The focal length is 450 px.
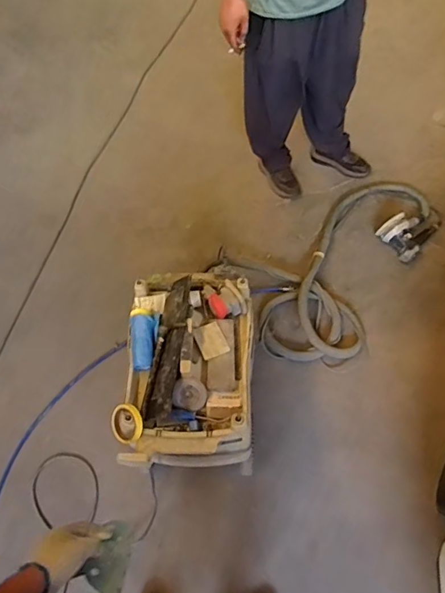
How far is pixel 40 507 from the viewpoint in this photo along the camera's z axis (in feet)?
4.837

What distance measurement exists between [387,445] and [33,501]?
1187 mm

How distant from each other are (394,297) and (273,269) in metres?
0.478

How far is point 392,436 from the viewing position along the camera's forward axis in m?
1.425

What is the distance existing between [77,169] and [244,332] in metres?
1.440

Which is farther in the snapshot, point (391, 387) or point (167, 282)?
point (391, 387)

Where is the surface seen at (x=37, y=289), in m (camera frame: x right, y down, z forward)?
(-0.779, -0.030, 1.874)

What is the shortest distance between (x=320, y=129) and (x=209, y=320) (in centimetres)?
119.8

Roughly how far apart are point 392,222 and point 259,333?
0.707m

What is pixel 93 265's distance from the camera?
1907 millimetres

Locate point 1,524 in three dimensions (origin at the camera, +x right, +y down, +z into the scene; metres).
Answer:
(-0.734, 0.759, 1.449)

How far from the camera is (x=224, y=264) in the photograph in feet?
4.384

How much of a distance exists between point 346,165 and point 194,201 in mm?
708

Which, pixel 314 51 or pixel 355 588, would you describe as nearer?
pixel 355 588

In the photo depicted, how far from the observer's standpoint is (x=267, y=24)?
4.910 ft

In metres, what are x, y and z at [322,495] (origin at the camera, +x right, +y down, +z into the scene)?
(0.323, 0.640, 1.434)

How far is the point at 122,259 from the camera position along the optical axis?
1898 millimetres

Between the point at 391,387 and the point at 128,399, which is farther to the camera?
the point at 391,387

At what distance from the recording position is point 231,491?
140.2 cm

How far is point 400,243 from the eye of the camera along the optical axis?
1.824 m

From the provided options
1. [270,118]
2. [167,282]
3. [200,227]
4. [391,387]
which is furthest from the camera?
[200,227]

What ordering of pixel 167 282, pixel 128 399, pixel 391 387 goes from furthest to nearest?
pixel 391 387 → pixel 167 282 → pixel 128 399

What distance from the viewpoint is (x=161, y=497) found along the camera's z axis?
1.431 meters
